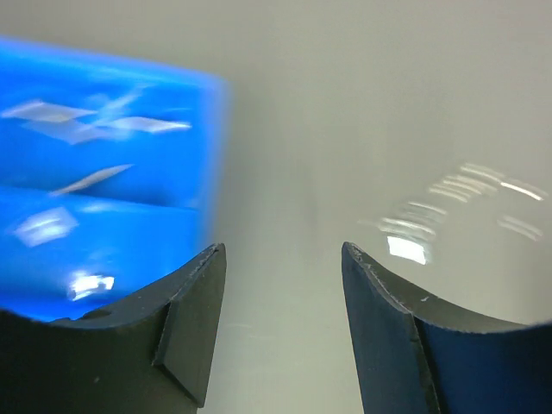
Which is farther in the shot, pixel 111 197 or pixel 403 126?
pixel 403 126

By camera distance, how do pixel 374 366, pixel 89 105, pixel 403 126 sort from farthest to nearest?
pixel 403 126 > pixel 89 105 > pixel 374 366

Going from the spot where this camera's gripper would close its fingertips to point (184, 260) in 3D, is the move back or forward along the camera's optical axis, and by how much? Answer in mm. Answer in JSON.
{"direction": "forward", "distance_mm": 144}

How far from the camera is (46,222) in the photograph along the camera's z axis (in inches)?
11.03

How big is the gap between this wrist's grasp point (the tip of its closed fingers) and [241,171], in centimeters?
17.4

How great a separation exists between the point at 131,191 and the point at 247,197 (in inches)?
3.96

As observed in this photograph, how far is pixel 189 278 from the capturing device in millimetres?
102

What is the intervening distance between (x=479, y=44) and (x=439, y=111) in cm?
9.1

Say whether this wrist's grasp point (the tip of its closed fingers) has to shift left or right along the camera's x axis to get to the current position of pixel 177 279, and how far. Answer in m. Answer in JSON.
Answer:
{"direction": "left", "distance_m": 0.032}

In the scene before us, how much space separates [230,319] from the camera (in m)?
0.30

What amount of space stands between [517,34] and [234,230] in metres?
0.37

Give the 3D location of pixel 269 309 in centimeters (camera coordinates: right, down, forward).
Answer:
(-1.0, 9.2, 30.5)

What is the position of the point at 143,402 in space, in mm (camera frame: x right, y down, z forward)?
(-29, 41, 70)

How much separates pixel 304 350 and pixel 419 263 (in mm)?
139

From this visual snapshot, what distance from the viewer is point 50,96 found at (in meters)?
0.25

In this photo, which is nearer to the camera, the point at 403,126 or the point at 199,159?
the point at 199,159

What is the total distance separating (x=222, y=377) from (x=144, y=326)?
0.26 m

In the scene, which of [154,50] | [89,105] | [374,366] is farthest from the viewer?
[154,50]

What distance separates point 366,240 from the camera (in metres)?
0.32

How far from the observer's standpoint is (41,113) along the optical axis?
0.28 meters

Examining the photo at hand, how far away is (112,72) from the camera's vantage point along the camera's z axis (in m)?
0.23

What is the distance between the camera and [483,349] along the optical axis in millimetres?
46

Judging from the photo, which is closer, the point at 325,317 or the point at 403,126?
the point at 325,317

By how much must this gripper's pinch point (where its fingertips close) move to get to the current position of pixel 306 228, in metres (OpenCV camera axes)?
(0.023, 0.000, 0.166)

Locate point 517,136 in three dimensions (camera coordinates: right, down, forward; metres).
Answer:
(0.251, -0.075, 0.354)

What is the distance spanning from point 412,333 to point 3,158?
0.34 metres

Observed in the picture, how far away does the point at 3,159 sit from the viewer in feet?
0.92
